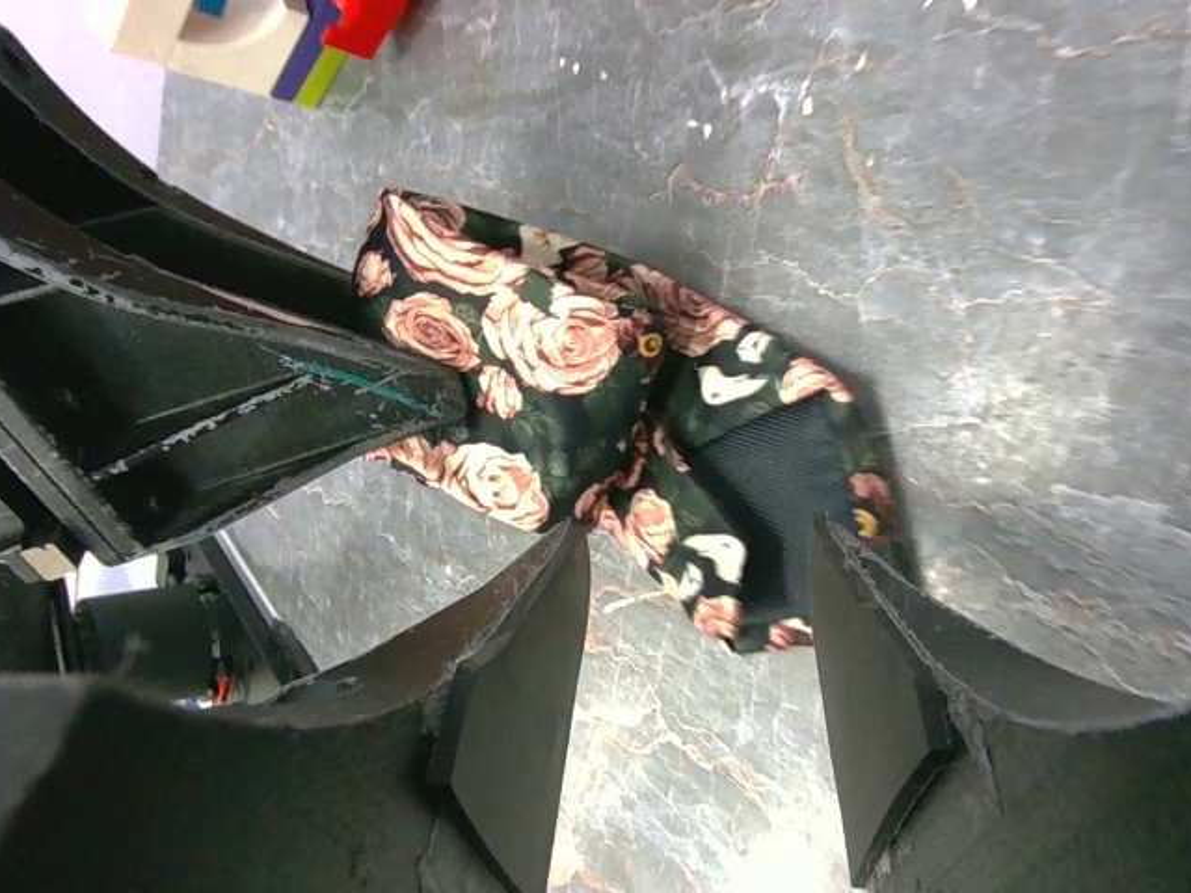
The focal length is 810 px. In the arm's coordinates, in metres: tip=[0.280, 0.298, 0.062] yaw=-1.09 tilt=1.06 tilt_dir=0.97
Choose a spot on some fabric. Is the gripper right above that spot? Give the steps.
Fabric: pixel (613, 367)
Spot straight below the gripper: (841, 519)
Gap right in the image ≈ -0.037 m
Gap up in the image ≈ 0.035 m
Image right, in the arm's axes = (cos(yaw), sin(yaw)) = (cos(-1.09), sin(-1.09)) = (0.462, -0.887)
Image up, in the arm's axes = (-sin(yaw), cos(yaw)) = (0.887, 0.462)
Move = gap right × image right + gap up × image up = -0.037 × (0.462, -0.887) + 0.035 × (0.887, 0.462) = (0.014, 0.049) m
Goal = tip + move = (0.280, 0.298) + (0.014, 0.049) = (0.294, 0.347) m
Length of the move = √(0.014² + 0.049²) = 0.051 m
Lined up (within 0.02 m)? 0.051 ≥ 0.02, so no
